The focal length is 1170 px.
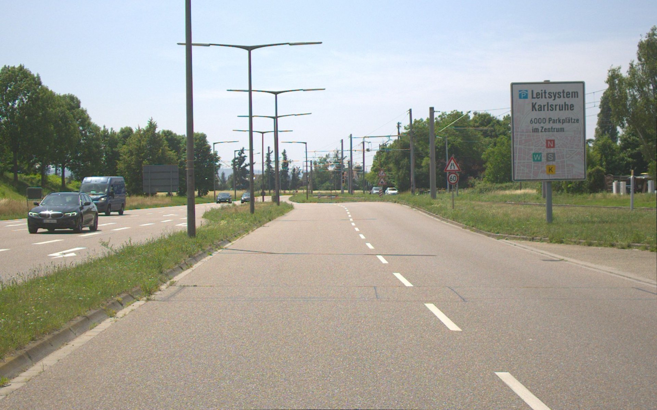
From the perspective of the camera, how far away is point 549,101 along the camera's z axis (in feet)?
125

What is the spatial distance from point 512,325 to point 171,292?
6031 mm

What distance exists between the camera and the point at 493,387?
365 inches

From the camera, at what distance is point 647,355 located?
1123 cm

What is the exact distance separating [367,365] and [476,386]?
1.25 m

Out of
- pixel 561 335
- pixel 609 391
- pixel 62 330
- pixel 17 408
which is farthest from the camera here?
pixel 561 335

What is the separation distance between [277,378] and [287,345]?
2.06 m

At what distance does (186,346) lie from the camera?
11.4 meters

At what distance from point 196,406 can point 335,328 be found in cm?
494

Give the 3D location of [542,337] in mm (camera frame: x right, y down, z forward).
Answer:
(2294, 1445, 12428)

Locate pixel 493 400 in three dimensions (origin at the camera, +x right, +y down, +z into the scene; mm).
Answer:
(1230, 1458, 8608)

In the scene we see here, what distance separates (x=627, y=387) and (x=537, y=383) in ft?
2.28

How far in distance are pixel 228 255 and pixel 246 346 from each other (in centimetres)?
1609

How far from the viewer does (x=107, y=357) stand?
422 inches

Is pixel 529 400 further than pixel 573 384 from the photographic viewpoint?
No

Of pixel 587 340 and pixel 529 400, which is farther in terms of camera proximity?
pixel 587 340

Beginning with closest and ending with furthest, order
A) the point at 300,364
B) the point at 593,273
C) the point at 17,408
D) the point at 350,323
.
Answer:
the point at 17,408
the point at 300,364
the point at 350,323
the point at 593,273

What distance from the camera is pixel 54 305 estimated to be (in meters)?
12.8

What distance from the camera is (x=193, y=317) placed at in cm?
1402

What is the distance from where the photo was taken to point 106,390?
898 cm

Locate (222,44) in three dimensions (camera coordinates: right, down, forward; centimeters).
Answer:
(-530, -794, 5993)

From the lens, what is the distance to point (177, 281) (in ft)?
62.9

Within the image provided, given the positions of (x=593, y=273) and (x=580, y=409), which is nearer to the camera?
(x=580, y=409)
